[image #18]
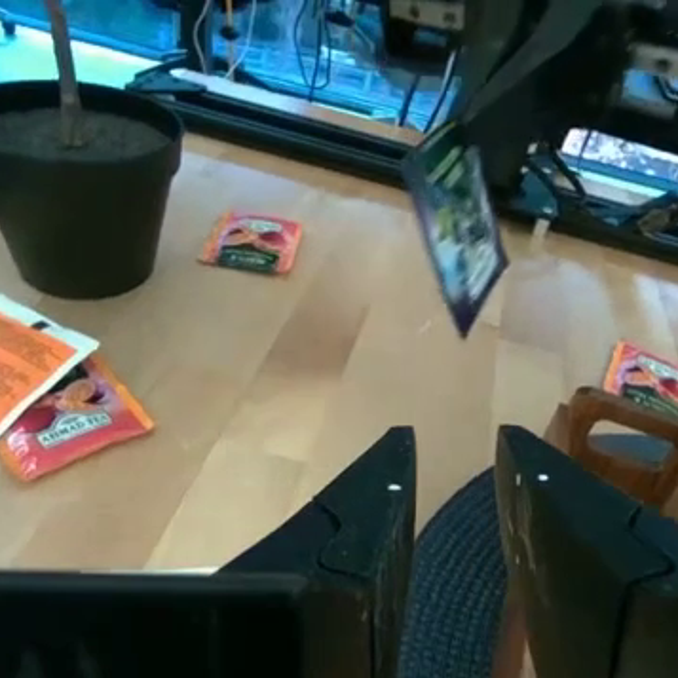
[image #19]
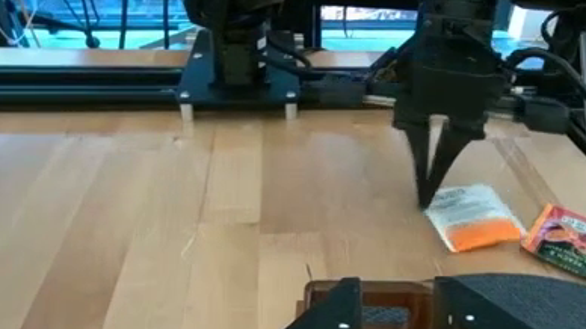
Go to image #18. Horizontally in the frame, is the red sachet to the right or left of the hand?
Left.
